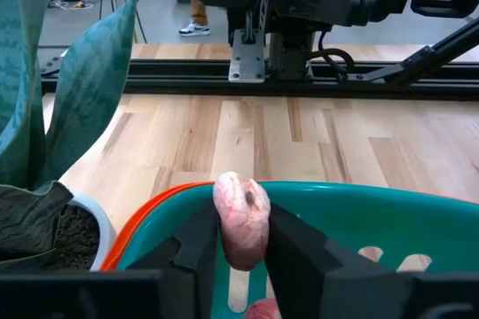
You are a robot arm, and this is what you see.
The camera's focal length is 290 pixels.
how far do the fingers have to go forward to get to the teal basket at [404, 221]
4.0 centimeters

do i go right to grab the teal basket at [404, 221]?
yes

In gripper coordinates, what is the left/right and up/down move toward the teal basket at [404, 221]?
right by 9.5 centimeters; down by 2.9 centimeters

